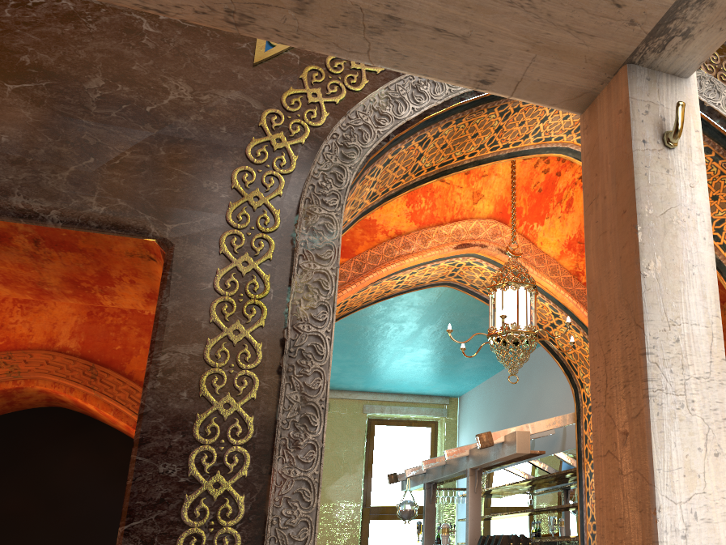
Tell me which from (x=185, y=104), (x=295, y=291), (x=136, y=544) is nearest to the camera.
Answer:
(x=136, y=544)

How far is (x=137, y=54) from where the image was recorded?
3835mm

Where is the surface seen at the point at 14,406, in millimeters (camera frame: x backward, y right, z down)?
(-6776, -2919, 1186)

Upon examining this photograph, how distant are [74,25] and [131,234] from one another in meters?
1.11

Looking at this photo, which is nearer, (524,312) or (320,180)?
(320,180)

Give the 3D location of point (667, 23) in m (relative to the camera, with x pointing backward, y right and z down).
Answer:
(-1.51, 0.68, -0.58)

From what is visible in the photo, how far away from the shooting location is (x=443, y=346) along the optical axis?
36.7ft

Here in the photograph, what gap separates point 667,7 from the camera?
1466 mm

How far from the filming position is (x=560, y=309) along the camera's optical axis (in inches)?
299

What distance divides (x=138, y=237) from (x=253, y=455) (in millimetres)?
1147

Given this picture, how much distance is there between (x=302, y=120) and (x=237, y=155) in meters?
0.39

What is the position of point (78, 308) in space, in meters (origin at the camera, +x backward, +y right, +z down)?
(-6.54, -2.32, 0.32)

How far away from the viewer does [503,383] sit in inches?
488

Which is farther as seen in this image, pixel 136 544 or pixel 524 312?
pixel 524 312

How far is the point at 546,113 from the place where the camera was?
4837 millimetres

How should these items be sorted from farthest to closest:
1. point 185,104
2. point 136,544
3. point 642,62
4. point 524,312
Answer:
point 524,312 → point 185,104 → point 136,544 → point 642,62

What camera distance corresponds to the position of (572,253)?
761cm

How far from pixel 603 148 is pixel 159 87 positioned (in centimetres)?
268

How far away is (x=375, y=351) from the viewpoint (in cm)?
1166

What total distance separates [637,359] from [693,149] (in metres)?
0.58

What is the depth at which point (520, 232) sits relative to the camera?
24.5 feet

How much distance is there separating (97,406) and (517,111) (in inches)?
164

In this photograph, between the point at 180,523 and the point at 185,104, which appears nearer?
the point at 180,523
